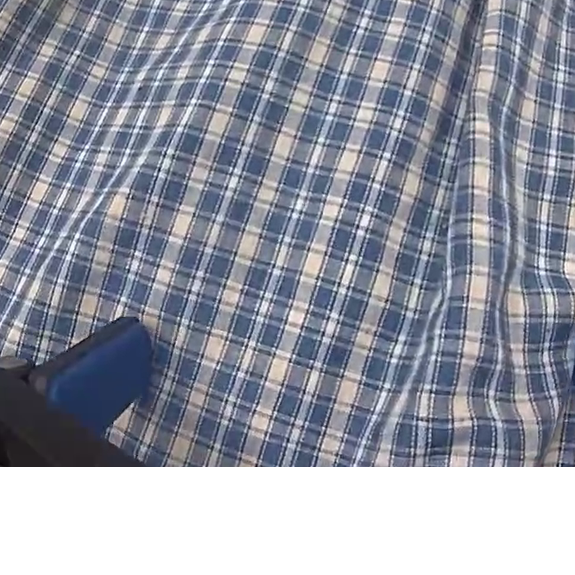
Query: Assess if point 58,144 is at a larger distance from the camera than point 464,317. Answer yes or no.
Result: Yes.
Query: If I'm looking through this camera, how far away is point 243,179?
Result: Roughly 16.6 centimetres from the viewpoint.
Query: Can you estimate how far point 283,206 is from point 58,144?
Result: Approximately 6.9 centimetres.
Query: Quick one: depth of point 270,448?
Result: It's 14.6 centimetres away.
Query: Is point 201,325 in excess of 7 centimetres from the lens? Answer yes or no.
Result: Yes.
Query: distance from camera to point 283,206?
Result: 16.3 centimetres, roughly.
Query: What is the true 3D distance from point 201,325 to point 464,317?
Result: Estimated: 6.2 centimetres.
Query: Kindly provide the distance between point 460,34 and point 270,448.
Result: I get 11.8 centimetres.
